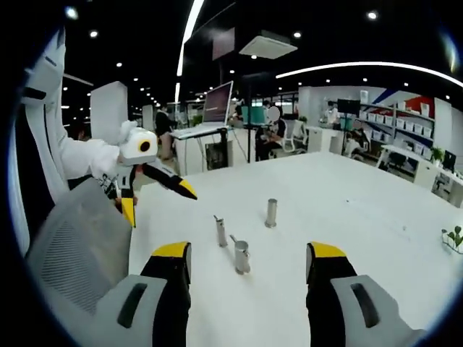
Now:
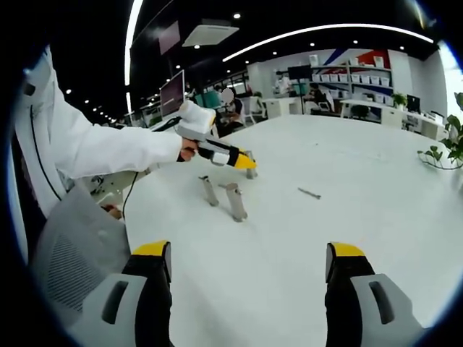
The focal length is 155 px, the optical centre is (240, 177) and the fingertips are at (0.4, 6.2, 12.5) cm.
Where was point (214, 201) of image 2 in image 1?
[223, 242]
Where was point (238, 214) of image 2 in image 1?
[241, 267]
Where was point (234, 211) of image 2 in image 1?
[238, 264]
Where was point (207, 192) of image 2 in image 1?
[219, 234]
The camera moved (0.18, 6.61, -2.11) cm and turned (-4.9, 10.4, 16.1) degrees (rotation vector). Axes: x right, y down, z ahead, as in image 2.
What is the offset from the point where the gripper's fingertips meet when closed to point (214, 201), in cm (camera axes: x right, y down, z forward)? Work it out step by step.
Match in image 1: (223, 242)
Lens distortion: too large to triangulate
Estimated depth ≈ 30.2 cm
Right of the camera = (x − centre x) × depth / focal length = (214 − 240) × 30.2 / 155 = -5.1 cm
Down from the camera = (y − centre y) × depth / focal length = (201 − 177) × 30.2 / 155 = 4.7 cm
Offset = (right, down, depth) − fingertips = (-5.1, 4.7, 30.2) − (0.4, 6.2, 12.5) = (-5.5, -1.5, 17.7) cm
Would the fingertips close on that exact spot? no
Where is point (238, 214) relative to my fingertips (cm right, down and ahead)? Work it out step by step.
Match in image 1: (241, 267)
Lens distortion: too large to triangulate
Estimated depth ≈ 24.9 cm
Right of the camera ≈ -0.3 cm
Down from the camera ≈ 6.1 cm
Offset = (right, down, depth) − fingertips = (-0.3, 6.1, 24.9) − (0.4, 6.2, 12.5) = (-0.7, -0.1, 12.4) cm
Would the fingertips close on that exact spot? no
